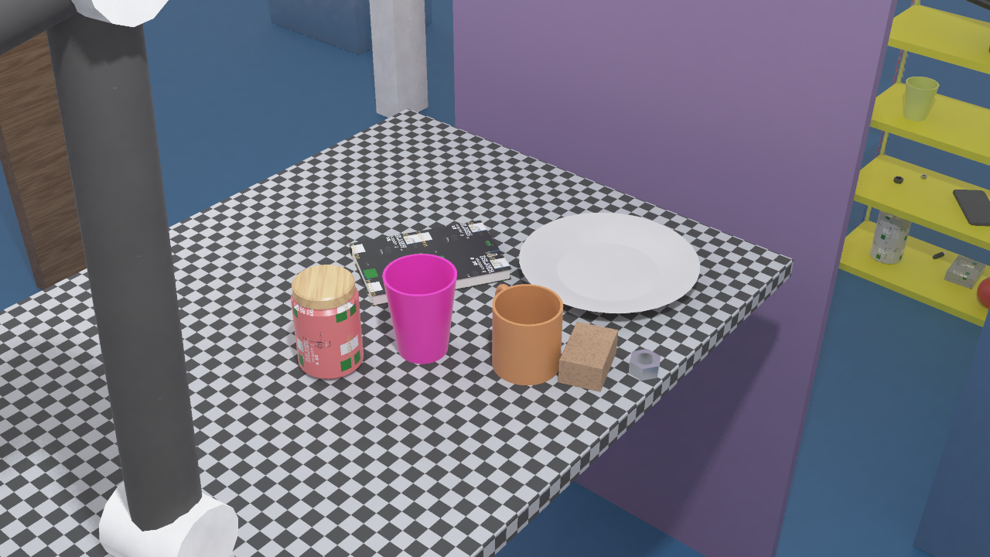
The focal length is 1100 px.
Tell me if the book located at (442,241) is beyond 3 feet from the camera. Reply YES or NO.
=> YES
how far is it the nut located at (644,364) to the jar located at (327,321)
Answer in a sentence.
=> I get 1.1 feet.
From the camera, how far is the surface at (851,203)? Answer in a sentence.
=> I'd say 4.9 feet.
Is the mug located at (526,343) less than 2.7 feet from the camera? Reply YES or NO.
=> NO
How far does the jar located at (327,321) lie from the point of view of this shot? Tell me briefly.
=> Roughly 3.8 feet.
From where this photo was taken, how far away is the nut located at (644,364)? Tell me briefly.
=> Close to 4.0 feet.
